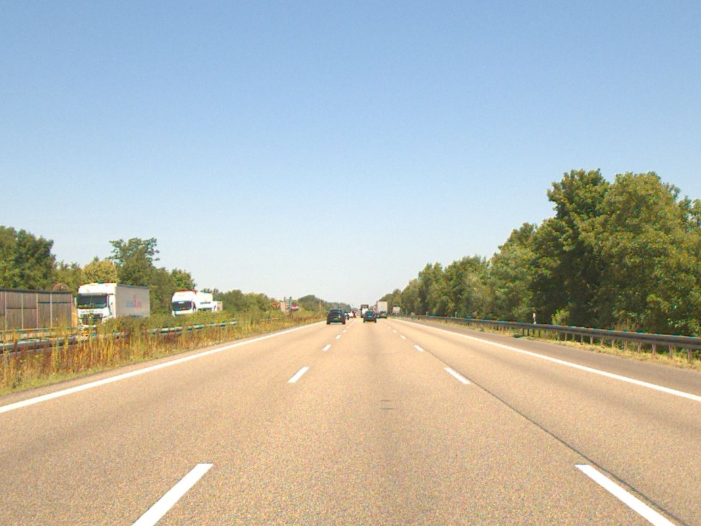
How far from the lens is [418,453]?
37.2 feet

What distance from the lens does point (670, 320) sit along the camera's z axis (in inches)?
1754

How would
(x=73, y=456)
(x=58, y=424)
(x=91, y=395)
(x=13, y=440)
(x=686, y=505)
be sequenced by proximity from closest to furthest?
(x=686, y=505) < (x=73, y=456) < (x=13, y=440) < (x=58, y=424) < (x=91, y=395)

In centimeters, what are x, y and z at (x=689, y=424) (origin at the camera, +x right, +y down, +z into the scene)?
(460, 209, 1420)

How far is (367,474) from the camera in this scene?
984 cm

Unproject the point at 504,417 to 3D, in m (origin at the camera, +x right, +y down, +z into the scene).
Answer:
(2.22, 2.12, 15.15)

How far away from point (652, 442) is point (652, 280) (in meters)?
40.1

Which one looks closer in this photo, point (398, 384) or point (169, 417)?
point (169, 417)

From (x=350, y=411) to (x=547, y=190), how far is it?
4679 cm

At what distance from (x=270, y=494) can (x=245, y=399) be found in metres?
9.40

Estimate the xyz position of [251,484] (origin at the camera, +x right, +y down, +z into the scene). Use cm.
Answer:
(-87, 185, 929)

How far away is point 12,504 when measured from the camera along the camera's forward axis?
8449 mm

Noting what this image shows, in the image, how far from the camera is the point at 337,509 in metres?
8.09

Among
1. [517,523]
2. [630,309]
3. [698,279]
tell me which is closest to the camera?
[517,523]

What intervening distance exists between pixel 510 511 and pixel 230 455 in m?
3.96

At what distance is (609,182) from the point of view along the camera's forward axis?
6074 centimetres

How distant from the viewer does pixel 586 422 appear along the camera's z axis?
14479 millimetres

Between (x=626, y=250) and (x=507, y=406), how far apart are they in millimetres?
35425

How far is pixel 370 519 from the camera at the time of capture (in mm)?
7841

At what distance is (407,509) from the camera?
324 inches

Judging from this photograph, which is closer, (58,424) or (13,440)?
(13,440)

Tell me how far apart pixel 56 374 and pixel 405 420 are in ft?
36.6
